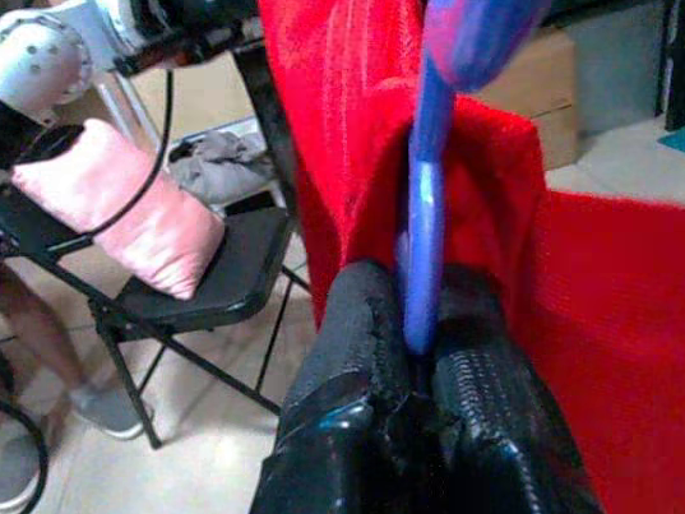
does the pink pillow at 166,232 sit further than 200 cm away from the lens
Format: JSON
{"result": false}
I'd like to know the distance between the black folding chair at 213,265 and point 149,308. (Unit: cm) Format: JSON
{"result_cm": 14.5}
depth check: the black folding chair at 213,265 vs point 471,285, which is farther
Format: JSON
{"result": "black folding chair at 213,265"}
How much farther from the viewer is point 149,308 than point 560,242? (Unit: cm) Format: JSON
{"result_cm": 90.5}
